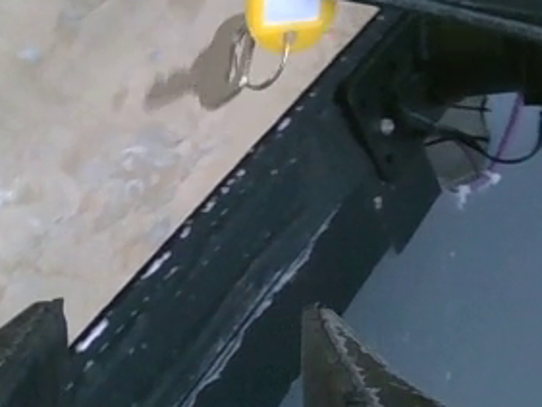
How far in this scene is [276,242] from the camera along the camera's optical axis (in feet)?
1.446

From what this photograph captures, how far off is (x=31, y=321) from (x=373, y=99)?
38.5cm

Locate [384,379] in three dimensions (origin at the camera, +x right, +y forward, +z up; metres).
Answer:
(0.014, 0.107, -0.022)

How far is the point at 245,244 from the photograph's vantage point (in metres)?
0.426

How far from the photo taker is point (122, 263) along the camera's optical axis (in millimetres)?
373

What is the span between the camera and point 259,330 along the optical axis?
427 mm

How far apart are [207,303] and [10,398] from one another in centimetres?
30.4

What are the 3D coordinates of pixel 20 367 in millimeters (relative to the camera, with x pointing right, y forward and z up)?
(-33, 108, -22)

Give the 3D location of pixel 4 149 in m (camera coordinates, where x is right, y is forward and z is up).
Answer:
(-0.107, 0.327, 0.022)

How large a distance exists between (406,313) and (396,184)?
8.1 cm

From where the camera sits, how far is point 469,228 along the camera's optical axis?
1.911 ft

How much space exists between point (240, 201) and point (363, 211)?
99 mm

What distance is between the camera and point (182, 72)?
39.8 cm

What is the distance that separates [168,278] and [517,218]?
343 mm

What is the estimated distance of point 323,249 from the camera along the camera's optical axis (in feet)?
1.523

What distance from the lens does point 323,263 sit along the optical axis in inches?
18.27

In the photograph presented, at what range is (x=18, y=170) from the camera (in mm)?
332
